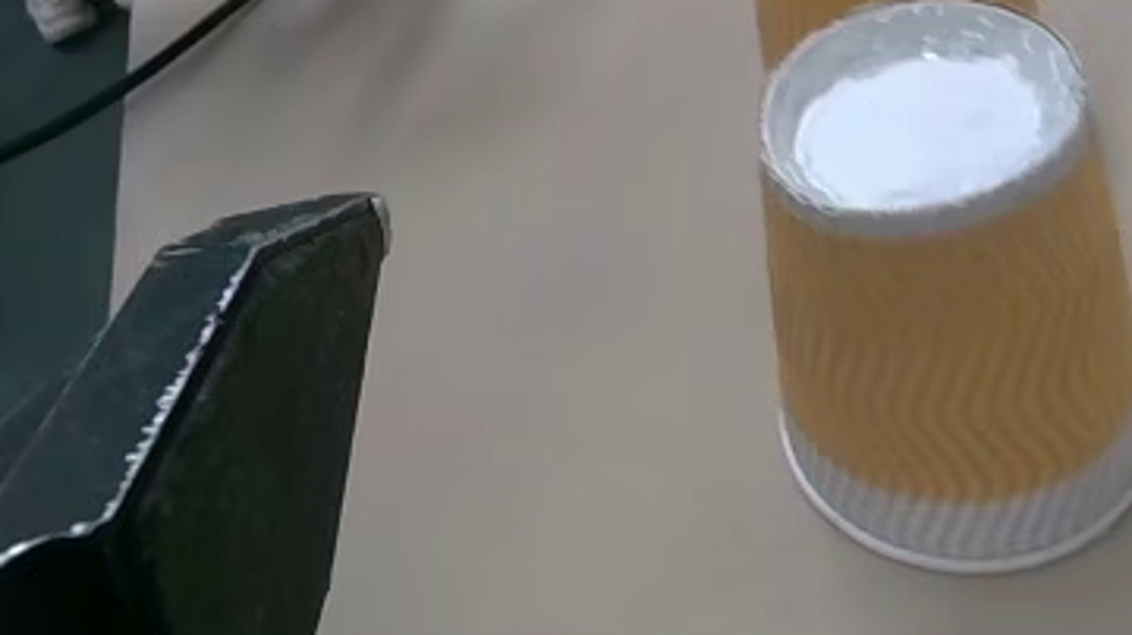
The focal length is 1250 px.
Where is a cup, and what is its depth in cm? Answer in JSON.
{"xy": [966, 397], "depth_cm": 19.7}
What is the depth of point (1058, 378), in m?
0.199
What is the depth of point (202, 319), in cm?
7.0
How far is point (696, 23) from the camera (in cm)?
37.0
